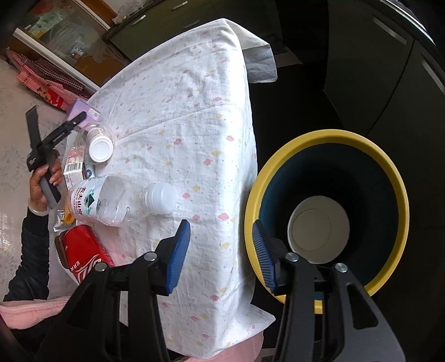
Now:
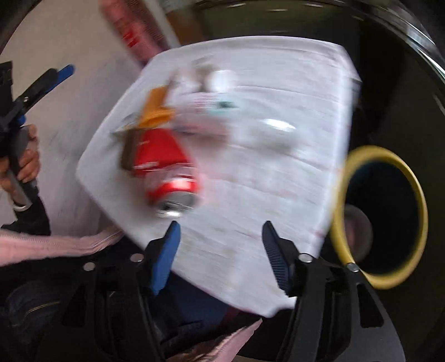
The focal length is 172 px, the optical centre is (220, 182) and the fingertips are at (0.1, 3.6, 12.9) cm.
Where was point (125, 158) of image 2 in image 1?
[64, 262]
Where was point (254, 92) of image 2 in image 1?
[131, 143]
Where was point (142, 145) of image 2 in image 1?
[67, 249]
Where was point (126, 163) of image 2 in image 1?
[66, 265]
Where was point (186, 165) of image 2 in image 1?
[100, 254]
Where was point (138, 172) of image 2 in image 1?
[74, 273]
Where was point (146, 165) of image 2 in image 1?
[75, 266]
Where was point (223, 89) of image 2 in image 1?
[105, 156]
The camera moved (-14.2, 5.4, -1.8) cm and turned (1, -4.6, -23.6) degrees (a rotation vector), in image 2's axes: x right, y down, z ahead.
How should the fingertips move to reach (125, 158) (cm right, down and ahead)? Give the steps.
Same point in image 1: (64, 262)
Lens distortion: too large to triangulate
Estimated depth ≈ 20.1 cm
Right of the camera ≈ -12.6 cm
Down from the camera ≈ -3.2 cm
From the fingertips = (right, down, depth) − fingertips = (-12.6, -3.2, 20.1) − (0.1, 3.6, 12.9) = (-12.7, -6.8, 7.2) cm
Between the fingers? no
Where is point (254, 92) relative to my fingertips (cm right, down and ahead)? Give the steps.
Same point in image 1: (131, 143)
Lens distortion: too large to triangulate
Estimated depth ≈ 26.9 cm
Right of the camera ≈ 6.0 cm
Down from the camera ≈ -15.9 cm
From the fingertips = (right, down, depth) − fingertips = (6.0, -15.9, 26.9) − (0.1, 3.6, 12.9) = (5.9, -19.5, 14.0) cm
Between the fingers? no
